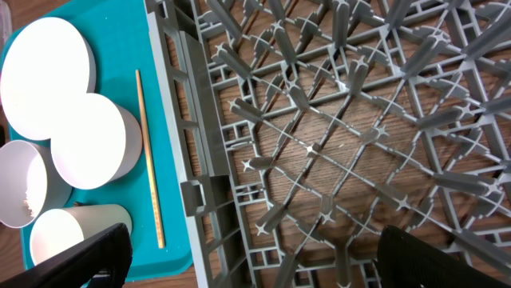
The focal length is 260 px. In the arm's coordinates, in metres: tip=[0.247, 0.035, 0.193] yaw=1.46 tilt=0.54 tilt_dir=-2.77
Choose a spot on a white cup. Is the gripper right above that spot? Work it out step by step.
White cup: at (66, 225)
Going straight down, the gripper lands at: (302, 183)
Gap right in the image ≈ -0.243 m
Gap up in the image ≈ -0.047 m
Image right, in the arm's axes = (cos(yaw), sin(yaw)) = (cos(1.46), sin(1.46)) = (0.111, 0.994)
Image up, in the arm's axes = (-sin(yaw), cos(yaw)) = (-0.994, 0.111)
Move = gap right · image right + gap up · image up = -0.243 · (0.111, 0.994) + (-0.047) · (-0.994, 0.111) = (0.020, -0.247) m
Target = tip + move = (0.247, 0.035) + (0.020, -0.247) = (0.267, -0.212) m
Distance to move = √(0.020² + (-0.247)²) = 0.248 m
Lined up (within 0.02 m)? 0.248 ≥ 0.02, so no
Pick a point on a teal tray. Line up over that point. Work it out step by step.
Teal tray: at (108, 21)
Going straight down, the gripper lands at: (302, 183)
Gap right in the image ≈ -0.284 m
Gap up in the image ≈ 0.227 m
Image right, in the arm's axes = (cos(yaw), sin(yaw)) = (cos(1.46), sin(1.46)) = (0.111, 0.994)
Image up, in the arm's axes = (-sin(yaw), cos(yaw)) = (-0.994, 0.111)
Move = gap right · image right + gap up · image up = -0.284 · (0.111, 0.994) + 0.227 · (-0.994, 0.111) = (-0.257, -0.257) m
Target = tip + move = (0.247, 0.035) + (-0.257, -0.257) = (-0.010, -0.222) m
Distance to move = √((-0.257)² + (-0.257)²) = 0.363 m
Lined up before moving (within 0.02 m)? 0.363 ≥ 0.02, so no
